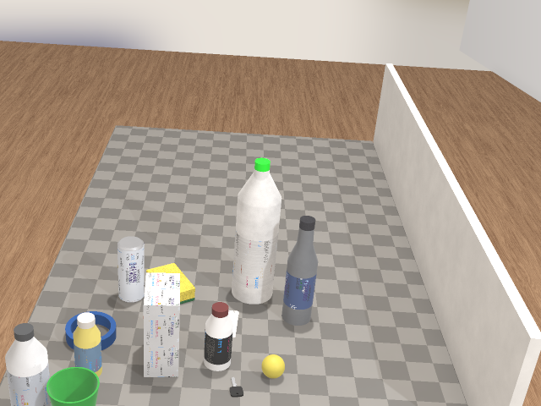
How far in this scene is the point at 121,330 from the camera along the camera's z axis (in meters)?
1.391

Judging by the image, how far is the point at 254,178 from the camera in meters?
1.397

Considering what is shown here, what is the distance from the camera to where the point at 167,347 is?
1.254 m

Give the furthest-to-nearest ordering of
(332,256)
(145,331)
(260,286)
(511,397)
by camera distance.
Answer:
(332,256) > (260,286) > (145,331) > (511,397)

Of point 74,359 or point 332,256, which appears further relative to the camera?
point 332,256

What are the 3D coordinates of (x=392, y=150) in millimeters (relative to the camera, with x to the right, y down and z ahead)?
(346, -147, 2047)

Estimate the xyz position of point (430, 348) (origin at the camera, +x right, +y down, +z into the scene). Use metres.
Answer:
(0.315, 0.286, 1.426)

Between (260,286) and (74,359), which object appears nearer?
(74,359)

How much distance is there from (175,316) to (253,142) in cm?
109.6

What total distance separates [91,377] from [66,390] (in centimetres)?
5.2

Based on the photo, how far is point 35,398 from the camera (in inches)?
44.82

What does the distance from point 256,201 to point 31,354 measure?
1.672ft

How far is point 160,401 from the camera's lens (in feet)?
4.046

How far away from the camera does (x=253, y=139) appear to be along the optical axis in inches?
89.05

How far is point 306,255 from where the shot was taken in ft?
4.535

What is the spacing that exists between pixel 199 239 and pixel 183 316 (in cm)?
30.1

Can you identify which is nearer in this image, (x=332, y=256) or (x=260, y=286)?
(x=260, y=286)

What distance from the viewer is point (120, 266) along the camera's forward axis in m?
1.431

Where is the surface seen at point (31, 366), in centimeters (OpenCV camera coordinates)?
(-37.5, 25.7, 110.7)

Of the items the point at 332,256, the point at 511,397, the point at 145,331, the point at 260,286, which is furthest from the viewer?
the point at 332,256

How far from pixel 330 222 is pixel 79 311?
0.694 metres

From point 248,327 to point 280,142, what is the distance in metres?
0.941

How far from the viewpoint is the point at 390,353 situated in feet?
4.598
